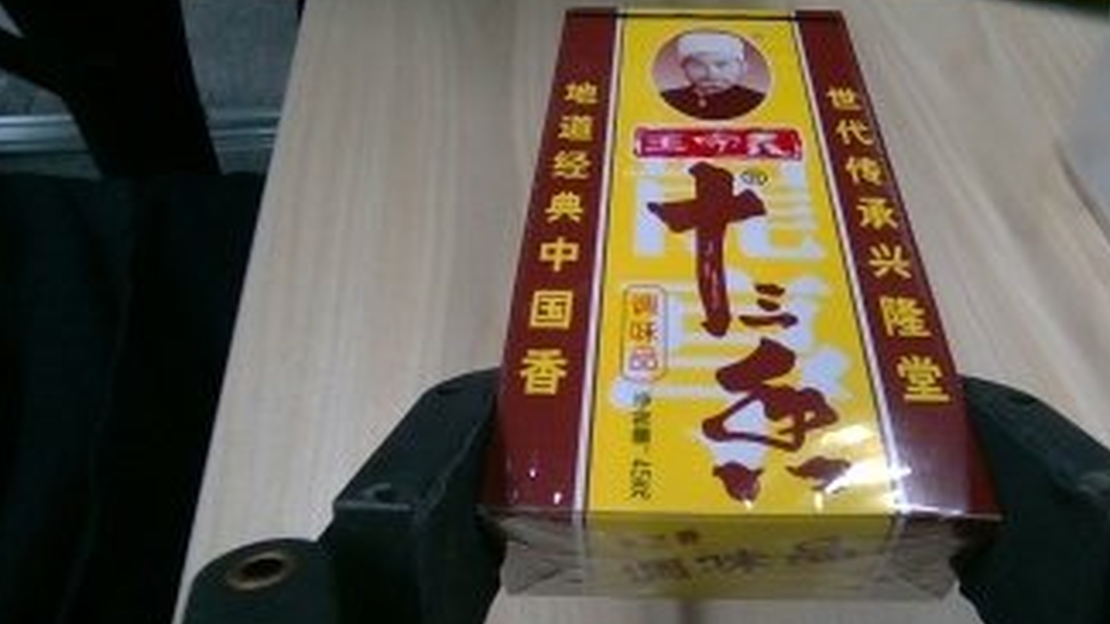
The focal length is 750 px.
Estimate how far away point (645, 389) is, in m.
0.079
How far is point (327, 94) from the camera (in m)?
0.260
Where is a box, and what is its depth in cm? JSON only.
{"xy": [738, 454], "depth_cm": 7.4}
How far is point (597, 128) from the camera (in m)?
0.115
